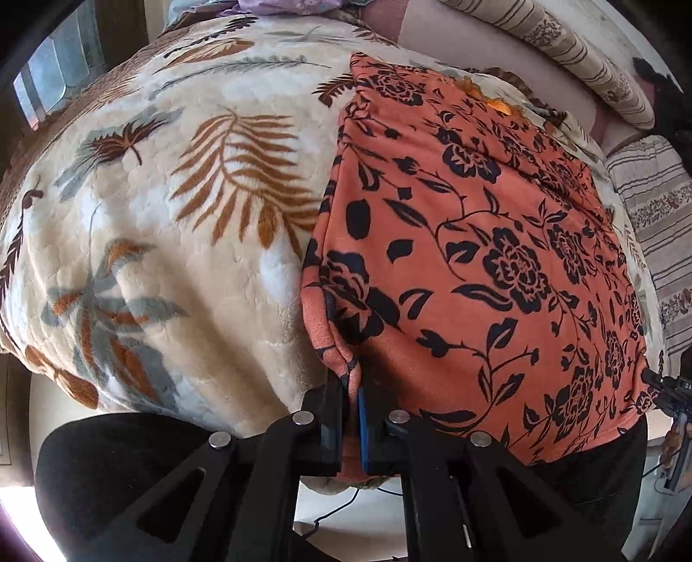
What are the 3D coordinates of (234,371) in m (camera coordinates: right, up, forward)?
(-0.055, -0.037, 0.120)

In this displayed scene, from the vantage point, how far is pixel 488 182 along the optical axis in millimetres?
197

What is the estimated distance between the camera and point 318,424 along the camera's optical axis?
78 millimetres

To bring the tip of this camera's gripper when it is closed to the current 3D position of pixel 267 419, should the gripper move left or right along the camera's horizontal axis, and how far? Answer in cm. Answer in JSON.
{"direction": "left", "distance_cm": 3.9}

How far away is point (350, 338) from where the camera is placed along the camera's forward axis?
12.7 cm

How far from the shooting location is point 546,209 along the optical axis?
0.658ft

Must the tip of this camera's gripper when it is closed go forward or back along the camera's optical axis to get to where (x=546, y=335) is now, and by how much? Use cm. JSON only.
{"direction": "forward", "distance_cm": 2.6}

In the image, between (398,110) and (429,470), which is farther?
(398,110)

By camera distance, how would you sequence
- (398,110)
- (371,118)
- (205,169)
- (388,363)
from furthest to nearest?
(398,110) > (371,118) > (205,169) > (388,363)

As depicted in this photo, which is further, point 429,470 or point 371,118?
point 371,118

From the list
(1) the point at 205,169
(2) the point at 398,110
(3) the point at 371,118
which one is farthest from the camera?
(2) the point at 398,110

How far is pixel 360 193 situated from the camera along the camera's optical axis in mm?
161

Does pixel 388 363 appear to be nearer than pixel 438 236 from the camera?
Yes

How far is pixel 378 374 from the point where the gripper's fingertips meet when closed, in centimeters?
1.7

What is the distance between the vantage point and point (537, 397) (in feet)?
0.461

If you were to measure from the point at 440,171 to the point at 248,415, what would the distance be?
0.217 meters

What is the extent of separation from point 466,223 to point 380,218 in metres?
0.068

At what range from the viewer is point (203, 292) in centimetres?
12.5

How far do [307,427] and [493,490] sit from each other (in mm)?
57

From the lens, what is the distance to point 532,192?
0.647ft

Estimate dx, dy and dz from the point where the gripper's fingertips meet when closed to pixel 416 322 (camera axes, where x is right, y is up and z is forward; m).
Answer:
(0.040, 0.021, 0.012)

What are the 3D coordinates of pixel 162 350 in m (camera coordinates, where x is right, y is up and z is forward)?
(-0.092, -0.027, 0.109)

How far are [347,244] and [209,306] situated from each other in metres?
0.082

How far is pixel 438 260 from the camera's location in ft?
0.519

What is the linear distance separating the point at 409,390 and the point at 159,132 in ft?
0.939

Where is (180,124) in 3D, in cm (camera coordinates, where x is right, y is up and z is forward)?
(-15.0, 15.8, 16.8)

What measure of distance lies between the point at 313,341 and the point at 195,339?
60 mm
